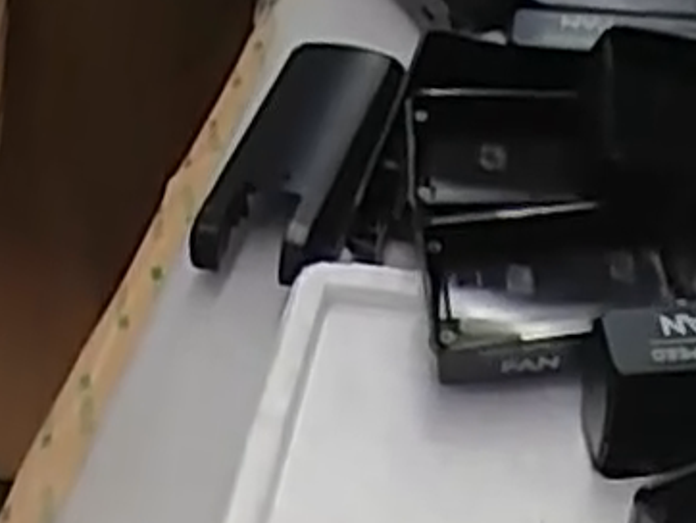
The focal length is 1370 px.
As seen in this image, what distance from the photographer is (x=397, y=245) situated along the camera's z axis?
41.3 centimetres

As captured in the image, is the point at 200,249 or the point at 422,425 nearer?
the point at 422,425

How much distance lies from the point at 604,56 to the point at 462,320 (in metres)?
0.094

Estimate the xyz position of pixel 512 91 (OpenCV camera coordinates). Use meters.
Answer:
(0.051, -0.053, 0.420)

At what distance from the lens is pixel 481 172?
426 mm

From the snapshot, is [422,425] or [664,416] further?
[422,425]

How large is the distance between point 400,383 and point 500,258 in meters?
0.048

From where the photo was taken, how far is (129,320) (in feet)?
1.416

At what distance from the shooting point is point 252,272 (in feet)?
1.417

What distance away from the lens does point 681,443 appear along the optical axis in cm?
35.1

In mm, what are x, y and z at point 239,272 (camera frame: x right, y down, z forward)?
(-34, 3, 433)

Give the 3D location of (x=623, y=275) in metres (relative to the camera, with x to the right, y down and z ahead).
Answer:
(0.082, 0.004, 0.406)

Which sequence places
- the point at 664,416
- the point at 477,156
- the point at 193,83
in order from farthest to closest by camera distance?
the point at 193,83 > the point at 477,156 > the point at 664,416

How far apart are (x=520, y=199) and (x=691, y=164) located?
0.174 ft

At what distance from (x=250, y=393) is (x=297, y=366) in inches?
0.63

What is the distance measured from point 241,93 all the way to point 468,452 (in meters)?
0.189

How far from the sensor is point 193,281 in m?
0.436

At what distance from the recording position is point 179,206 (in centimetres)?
46.4

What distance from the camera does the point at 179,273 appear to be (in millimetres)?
441

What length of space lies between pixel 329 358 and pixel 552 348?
0.068 meters

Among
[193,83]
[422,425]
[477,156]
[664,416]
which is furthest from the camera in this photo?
[193,83]

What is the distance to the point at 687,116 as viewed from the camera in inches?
15.82

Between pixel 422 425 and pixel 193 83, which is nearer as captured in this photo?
pixel 422 425
